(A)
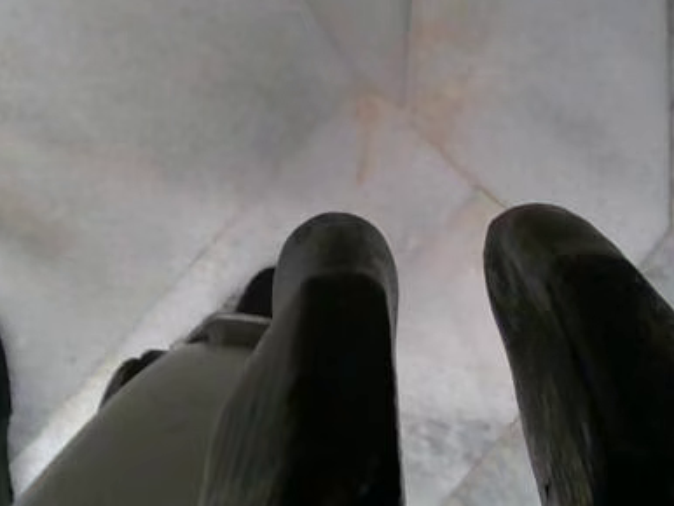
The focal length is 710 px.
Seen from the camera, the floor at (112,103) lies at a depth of 0.633 m.
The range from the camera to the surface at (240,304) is 0.634 m.
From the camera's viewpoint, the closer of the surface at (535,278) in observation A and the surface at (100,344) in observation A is the surface at (535,278) in observation A.
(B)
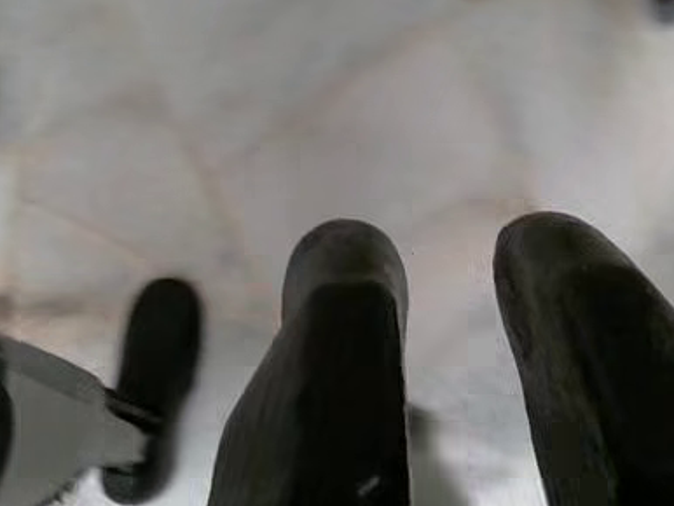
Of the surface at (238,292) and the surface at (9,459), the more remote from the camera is the surface at (238,292).
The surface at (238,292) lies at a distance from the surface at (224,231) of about 0.057 m.
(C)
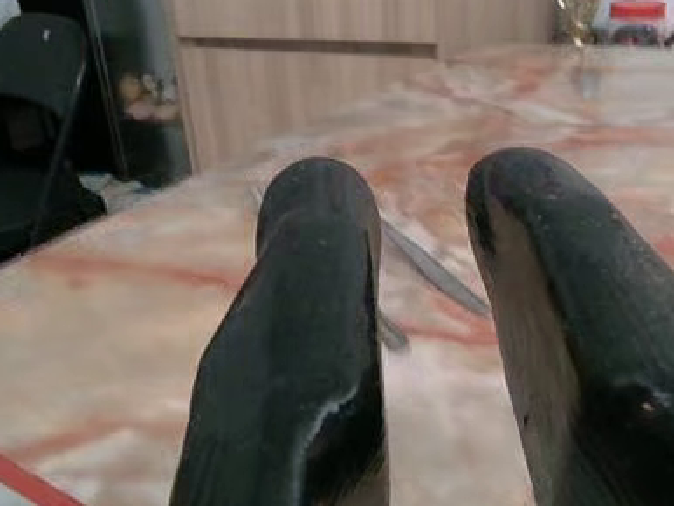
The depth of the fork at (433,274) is 0.372 m.
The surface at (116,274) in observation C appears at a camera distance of 0.411 m.
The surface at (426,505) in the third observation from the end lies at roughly 0.654 m from the camera.
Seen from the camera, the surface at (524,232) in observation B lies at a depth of 0.094 m.
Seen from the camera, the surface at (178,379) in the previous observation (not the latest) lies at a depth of 0.603 m.
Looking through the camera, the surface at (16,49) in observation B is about 0.659 m away.
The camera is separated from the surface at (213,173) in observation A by 0.637 m.
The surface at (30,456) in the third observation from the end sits 0.634 m from the camera.
